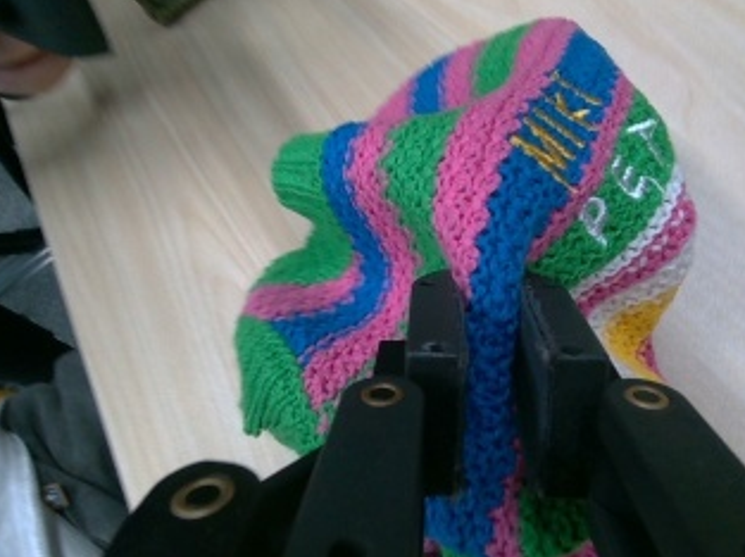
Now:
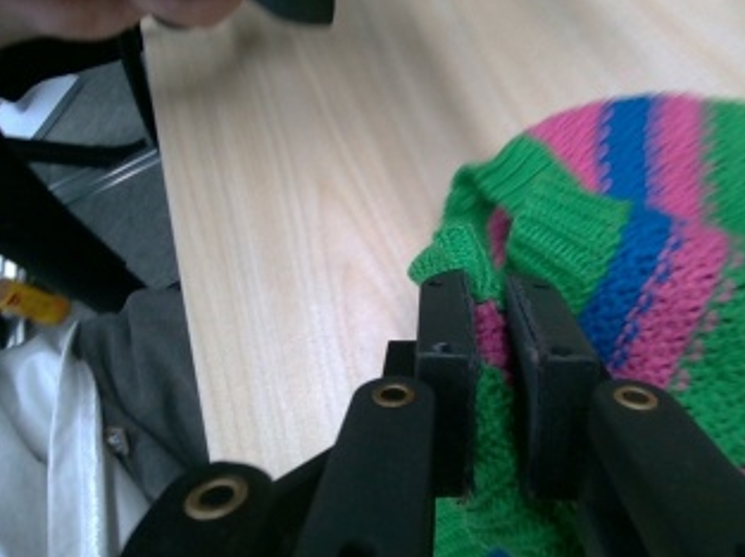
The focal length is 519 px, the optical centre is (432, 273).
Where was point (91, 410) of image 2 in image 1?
[24, 473]
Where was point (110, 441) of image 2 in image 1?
[48, 498]
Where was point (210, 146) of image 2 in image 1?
[83, 199]
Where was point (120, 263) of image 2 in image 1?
[48, 334]
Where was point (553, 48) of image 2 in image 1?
[363, 54]
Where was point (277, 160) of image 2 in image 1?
[143, 199]
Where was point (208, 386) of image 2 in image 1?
[108, 410]
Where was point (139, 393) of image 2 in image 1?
[73, 447]
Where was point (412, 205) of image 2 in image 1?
[263, 212]
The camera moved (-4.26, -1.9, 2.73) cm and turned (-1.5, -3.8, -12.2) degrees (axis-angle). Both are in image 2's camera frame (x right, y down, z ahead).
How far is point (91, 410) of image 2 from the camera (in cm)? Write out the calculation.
Match in image 1: (24, 473)
Lens distortion: small
Without the rotation = (24, 473) rotated by (1.5, 3.8, 12.2) degrees = (50, 367)
Disparity in y = 367 - 410 = -43 px
Pixels from centre = 367 - 273 = 94 px
Depth = (focal length * move down - pixels from centre * move ahead) / disparity = (519 * (-1.9) - 94 * 2.73) / (-43) = (-986.1 - 256.62) / (-43) = -1242.72 / (-43) = 28.9 cm
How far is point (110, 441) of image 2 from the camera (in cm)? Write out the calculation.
Match in image 1: (48, 498)
Lens distortion: small
Without the rotation = (48, 498) rotated by (1.5, 3.8, 12.2) degrees = (67, 395)
Disparity in y = 395 - 441 = -46 px
Pixels from centre = 395 - 273 = 122 px
Depth = (focal length * move down - pixels from centre * move ahead) / disparity = (519 * (-1.9) - 122 * 2.73) / (-46) = (-986.1 - 333.06) / (-46) = -1319.16 / (-46) = 28.7 cm
